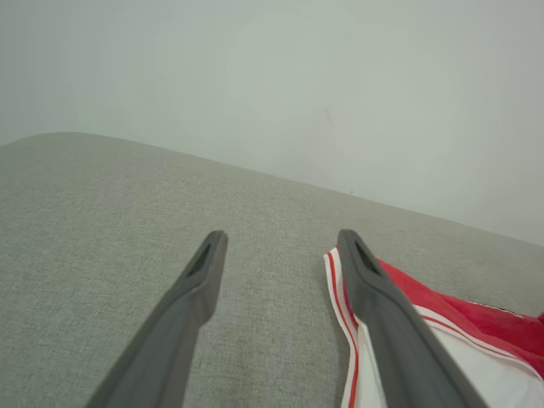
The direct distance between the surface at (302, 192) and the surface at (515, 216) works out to 0.772 m.
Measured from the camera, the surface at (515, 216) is 0.785 m away.
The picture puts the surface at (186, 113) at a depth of 0.671 m.
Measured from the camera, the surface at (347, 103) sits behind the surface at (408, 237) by 0.282 m.
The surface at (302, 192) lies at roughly 0.418 m from the camera.
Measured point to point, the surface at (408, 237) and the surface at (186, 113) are 0.558 m apart.
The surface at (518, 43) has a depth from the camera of 0.591 m.
